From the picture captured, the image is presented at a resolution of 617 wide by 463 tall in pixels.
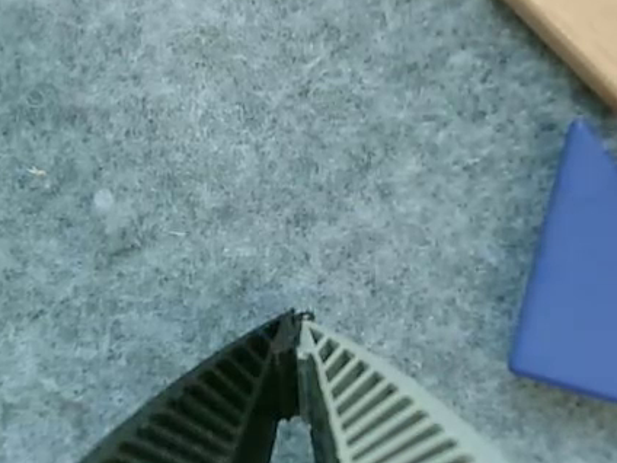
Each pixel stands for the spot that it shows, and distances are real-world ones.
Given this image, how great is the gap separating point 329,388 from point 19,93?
0.350ft

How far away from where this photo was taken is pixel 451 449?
0.294ft

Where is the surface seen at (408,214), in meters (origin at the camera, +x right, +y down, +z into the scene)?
(0.020, -0.003, 0.133)

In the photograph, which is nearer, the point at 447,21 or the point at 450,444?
the point at 450,444

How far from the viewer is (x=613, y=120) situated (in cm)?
12.5

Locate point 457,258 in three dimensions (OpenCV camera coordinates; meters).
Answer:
(0.030, 0.005, 0.130)

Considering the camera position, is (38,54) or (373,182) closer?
(373,182)

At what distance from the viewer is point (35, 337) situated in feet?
0.503

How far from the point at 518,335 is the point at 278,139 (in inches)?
2.49

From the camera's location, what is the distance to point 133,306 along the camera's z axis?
0.148m

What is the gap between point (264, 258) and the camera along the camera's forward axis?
0.461 ft

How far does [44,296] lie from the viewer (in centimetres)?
15.3

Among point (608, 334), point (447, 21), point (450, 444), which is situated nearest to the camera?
point (450, 444)

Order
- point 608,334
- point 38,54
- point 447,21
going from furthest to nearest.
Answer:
point 38,54
point 447,21
point 608,334

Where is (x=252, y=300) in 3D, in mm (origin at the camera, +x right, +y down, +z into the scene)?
(-12, 15, 141)

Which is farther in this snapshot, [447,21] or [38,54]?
[38,54]

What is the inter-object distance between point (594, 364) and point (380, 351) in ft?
0.132

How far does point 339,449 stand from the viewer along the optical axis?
0.090 meters

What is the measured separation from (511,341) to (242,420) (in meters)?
0.058

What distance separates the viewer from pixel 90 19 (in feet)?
0.506

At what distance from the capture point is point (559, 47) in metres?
0.122

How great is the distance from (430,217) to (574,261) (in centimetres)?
2.9

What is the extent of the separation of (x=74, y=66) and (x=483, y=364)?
113mm
